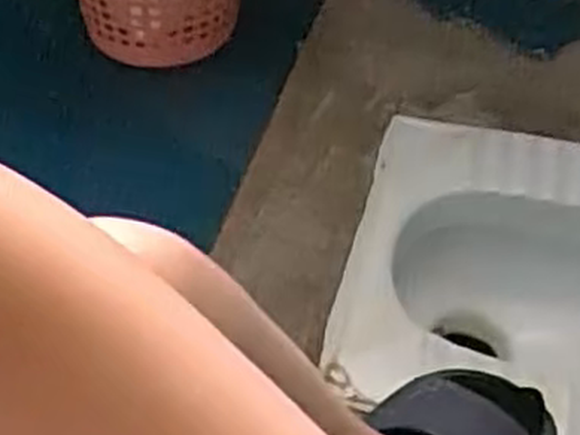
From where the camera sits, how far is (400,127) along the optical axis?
39.07 inches

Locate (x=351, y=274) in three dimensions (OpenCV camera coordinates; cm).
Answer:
(6.1, 6.0, 99.4)

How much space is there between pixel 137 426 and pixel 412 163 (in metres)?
0.76

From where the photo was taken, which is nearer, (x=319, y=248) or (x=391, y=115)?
(x=319, y=248)

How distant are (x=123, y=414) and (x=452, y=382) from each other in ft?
1.70

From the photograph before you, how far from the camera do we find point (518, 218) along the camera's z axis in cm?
96.7

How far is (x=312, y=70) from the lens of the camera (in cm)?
113.8

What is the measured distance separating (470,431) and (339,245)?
0.24m

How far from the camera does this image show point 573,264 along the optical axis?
0.96 m

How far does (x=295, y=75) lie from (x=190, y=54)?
0.430 ft

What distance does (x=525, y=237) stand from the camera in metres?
0.97

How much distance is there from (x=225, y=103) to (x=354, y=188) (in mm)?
311

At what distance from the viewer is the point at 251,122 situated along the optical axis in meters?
1.14

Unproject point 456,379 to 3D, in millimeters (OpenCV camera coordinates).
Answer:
(125, 124, 744)

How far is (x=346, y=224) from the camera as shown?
88.5 centimetres

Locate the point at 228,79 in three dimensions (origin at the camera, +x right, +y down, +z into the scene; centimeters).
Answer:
(-7.7, -17.2, 116.0)

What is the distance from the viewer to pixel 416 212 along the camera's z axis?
3.198ft

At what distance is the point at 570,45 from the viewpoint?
45.91 inches

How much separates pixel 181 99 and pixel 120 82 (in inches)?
3.11
